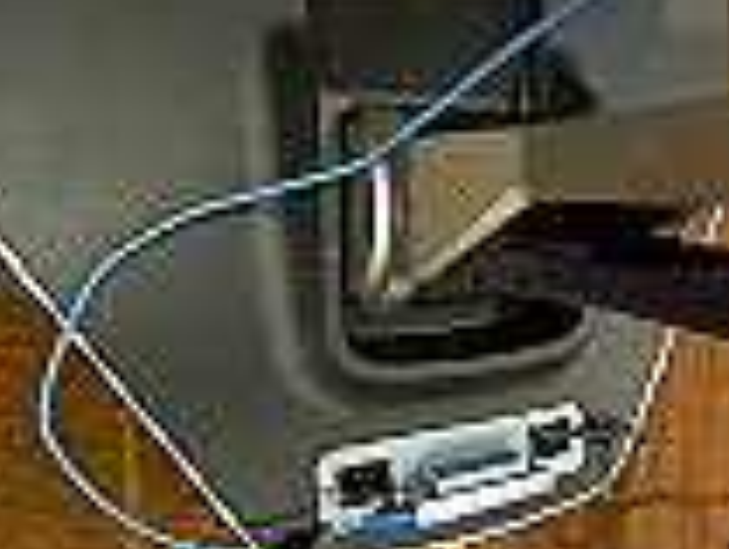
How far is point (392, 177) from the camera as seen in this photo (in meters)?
0.330

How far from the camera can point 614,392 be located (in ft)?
1.669

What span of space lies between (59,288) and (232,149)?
12.4 cm

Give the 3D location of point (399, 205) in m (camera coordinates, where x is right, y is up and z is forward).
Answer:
(0.019, 0.036, 0.328)

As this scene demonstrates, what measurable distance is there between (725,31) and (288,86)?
420 mm

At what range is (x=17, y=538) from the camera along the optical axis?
675mm

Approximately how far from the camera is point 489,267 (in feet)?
0.951

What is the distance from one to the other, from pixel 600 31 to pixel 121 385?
1.447 ft

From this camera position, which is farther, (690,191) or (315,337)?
(315,337)

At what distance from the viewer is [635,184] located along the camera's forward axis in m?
0.201

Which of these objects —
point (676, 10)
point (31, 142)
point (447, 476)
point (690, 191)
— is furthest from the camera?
point (676, 10)

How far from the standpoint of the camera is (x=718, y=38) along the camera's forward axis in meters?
0.548

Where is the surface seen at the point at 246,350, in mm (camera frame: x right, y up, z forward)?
(-71, -47, 392)

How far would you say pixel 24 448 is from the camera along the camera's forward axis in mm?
664

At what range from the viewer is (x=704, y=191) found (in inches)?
6.92

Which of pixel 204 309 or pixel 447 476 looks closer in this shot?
pixel 204 309

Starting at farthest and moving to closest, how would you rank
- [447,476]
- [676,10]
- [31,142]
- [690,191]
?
[676,10] > [447,476] > [31,142] > [690,191]

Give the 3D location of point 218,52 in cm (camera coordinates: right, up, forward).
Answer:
(-8.5, 13.2, 38.6)

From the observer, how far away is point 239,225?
385mm

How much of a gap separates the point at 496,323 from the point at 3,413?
0.496 m

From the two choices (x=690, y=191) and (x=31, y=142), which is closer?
(x=690, y=191)

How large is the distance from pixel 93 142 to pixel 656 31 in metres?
0.450

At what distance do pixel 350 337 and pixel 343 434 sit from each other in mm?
70
